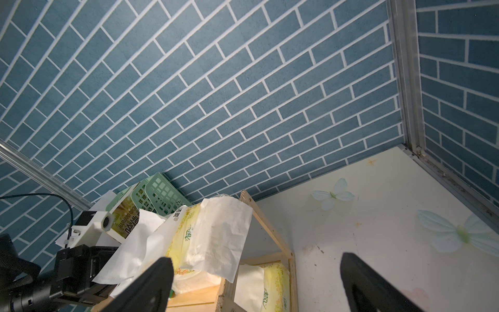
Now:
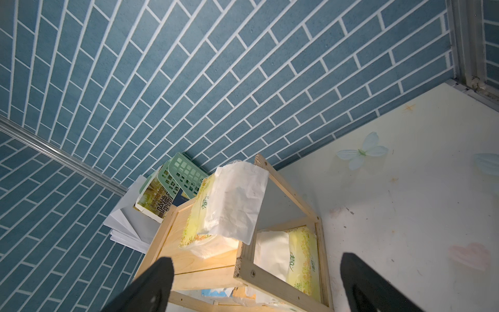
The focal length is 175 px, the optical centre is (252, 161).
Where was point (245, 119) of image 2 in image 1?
[232, 150]
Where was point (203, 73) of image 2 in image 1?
[198, 104]
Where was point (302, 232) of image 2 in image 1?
[277, 268]
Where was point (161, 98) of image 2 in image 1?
[151, 119]
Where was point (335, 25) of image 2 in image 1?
[317, 88]
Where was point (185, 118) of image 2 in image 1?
[171, 141]
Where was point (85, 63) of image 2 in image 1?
[76, 73]
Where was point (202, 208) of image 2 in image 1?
[186, 240]
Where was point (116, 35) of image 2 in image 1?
[117, 56]
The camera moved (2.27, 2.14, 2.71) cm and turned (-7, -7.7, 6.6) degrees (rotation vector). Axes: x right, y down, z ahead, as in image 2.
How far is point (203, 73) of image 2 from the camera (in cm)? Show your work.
In image 1: (198, 104)
Lens distortion: small, but non-square pixels can throw off triangulation
Depth by eye: about 47.2 cm
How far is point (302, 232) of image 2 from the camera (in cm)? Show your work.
In image 1: (277, 268)
Lens distortion: small, but non-square pixels can throw off triangulation
Depth by eye: about 34.2 cm
